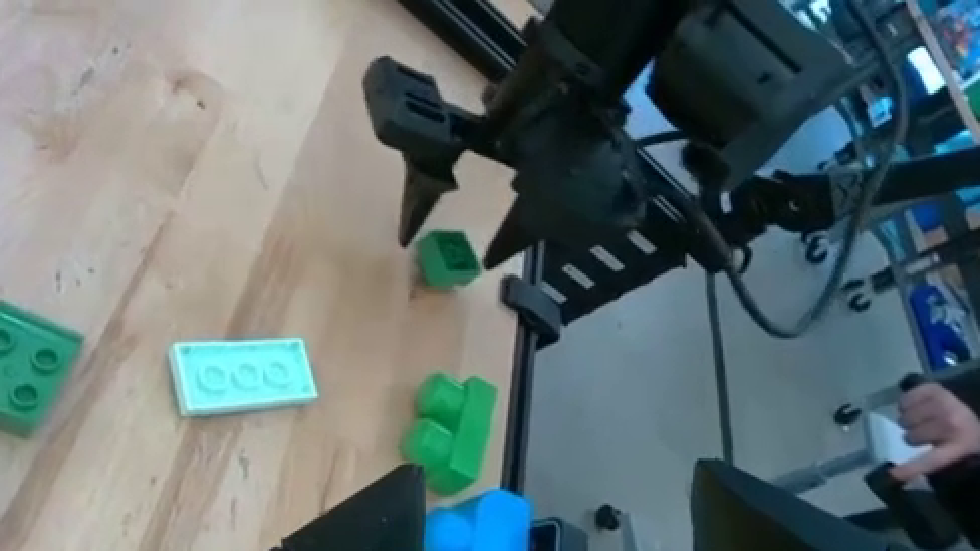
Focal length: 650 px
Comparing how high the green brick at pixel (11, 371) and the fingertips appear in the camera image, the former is higher.
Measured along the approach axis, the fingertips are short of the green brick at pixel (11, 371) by 125 mm.
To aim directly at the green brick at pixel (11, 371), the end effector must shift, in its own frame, down.
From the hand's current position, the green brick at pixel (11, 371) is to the left.
